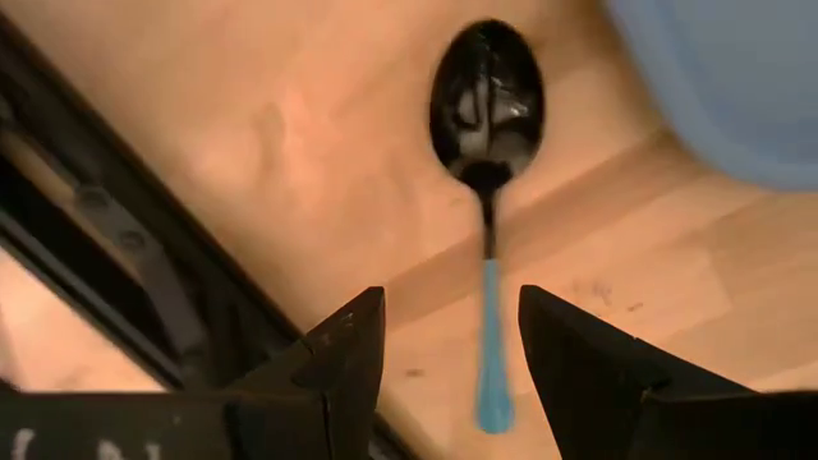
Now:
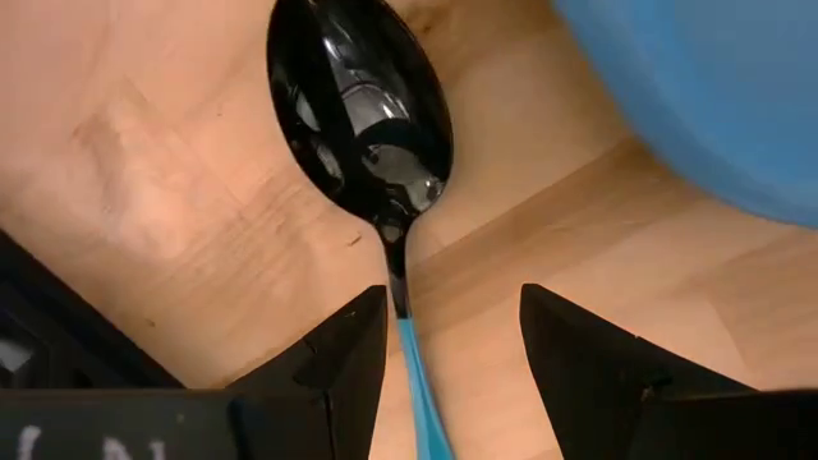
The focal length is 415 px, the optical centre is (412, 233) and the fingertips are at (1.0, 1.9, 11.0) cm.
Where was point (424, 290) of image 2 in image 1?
[503, 239]
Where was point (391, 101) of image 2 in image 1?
[520, 106]
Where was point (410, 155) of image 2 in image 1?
[523, 140]
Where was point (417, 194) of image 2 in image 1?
[517, 167]
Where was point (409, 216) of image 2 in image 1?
[504, 181]
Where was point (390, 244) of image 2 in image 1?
[487, 202]
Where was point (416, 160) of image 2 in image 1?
[525, 144]
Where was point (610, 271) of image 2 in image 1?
[637, 226]
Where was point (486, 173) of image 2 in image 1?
[559, 151]
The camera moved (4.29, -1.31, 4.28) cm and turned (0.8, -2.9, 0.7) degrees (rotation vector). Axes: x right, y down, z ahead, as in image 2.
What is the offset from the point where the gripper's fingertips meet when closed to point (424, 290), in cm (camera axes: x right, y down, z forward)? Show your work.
In image 1: (503, 239)
Lens distortion: small
With the camera's turn undone = (503, 239) rotated by (-0.8, 2.9, -0.7) degrees = (525, 244)
Parallax in x = 525 - 424 = 101 px
Pixels from centre = 525 - 412 = 113 px
Depth = (focal length * move right - pixels from centre * move ahead) / parallax = (415 * 4.29 - 113 * 4.28) / 101 = (1780.35 - 483.64) / 101 = 1296.71 / 101 = 12.8 cm
Right of the camera = (x - centre x) * depth / focal length = (424 - 412) * 12.8 / 415 = 0.4 cm
Down from the camera = (y - centre y) * depth / focal length = (290 - 233) * 12.8 / 415 = 1.8 cm
Offset = (right, down, depth) - fingertips = (0.4, 1.8, 12.8) - (1.0, 1.9, 11.0) = (-0.6, -0.1, 1.8) cm
Between the fingers? no
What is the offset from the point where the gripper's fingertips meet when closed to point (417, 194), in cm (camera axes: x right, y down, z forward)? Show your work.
In image 1: (517, 167)
Lens distortion: small
With the camera's turn undone = (517, 167) rotated by (-0.8, 2.9, -0.7) degrees = (539, 171)
Parallax in x = 539 - 417 = 122 px
Pixels from centre = 539 - 412 = 127 px
Depth = (focal length * move right - pixels from centre * move ahead) / parallax = (415 * 4.29 - 127 * 4.28) / 122 = (1780.35 - 543.56) / 122 = 1236.79 / 122 = 10.1 cm
Right of the camera = (x - centre x) * depth / focal length = (417 - 412) * 10.1 / 415 = 0.1 cm
Down from the camera = (y - centre y) * depth / focal length = (194 - 233) * 10.1 / 415 = -0.9 cm
Offset = (right, down, depth) - fingertips = (0.1, -0.9, 10.1) - (1.0, 1.9, 11.0) = (-0.9, -2.8, -0.9) cm
Between the fingers? no
